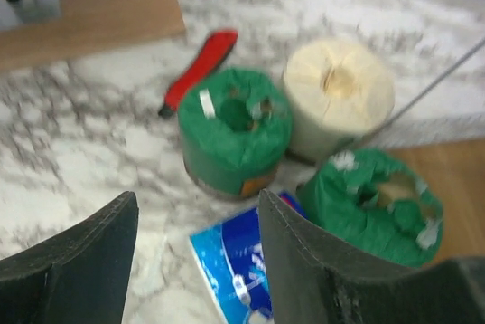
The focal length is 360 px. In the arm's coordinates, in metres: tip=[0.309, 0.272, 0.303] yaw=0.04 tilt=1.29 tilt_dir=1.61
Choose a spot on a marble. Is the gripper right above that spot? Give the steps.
Marble: pixel (29, 148)
Going straight down, the gripper lands at: (207, 258)
Error right in the image ≈ -0.231 m
Error up in the image ≈ 0.150 m
Image right, in the arm's axes = (cos(yaw), sin(yaw)) = (cos(0.04), sin(0.04)) = (0.999, 0.040)
Image up, in the arm's axes = (-sin(yaw), cos(yaw)) = (-0.040, 0.999)
Move = error right · image right + error up · image up = -0.231 · (0.999, 0.040) + 0.150 · (-0.040, 0.999) = (-0.237, 0.141) m
Goal = tip + move = (0.309, 0.272) + (-0.237, 0.141) = (0.072, 0.413) m
Length of the move = √((-0.237)² + 0.141²) = 0.276 m
Lined up (within 0.02 m)? 0.276 ≥ 0.02, so no
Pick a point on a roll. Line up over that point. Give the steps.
Roll: pixel (338, 85)
Going straight down, the gripper lands at: (207, 258)
Error right in the image ≈ 0.137 m
Error up in the image ≈ 0.167 m
Image right, in the arm's axes = (cos(yaw), sin(yaw)) = (cos(0.04), sin(0.04)) = (0.999, 0.040)
Image up, in the arm's axes = (-sin(yaw), cos(yaw)) = (-0.040, 0.999)
Move = error right · image right + error up · image up = 0.137 · (0.999, 0.040) + 0.167 · (-0.040, 0.999) = (0.130, 0.172) m
Goal = tip + move = (0.309, 0.272) + (0.130, 0.172) = (0.439, 0.444) m
Length of the move = √(0.130² + 0.172²) = 0.216 m
Already lined up (within 0.02 m)? 0.216 ≥ 0.02, so no
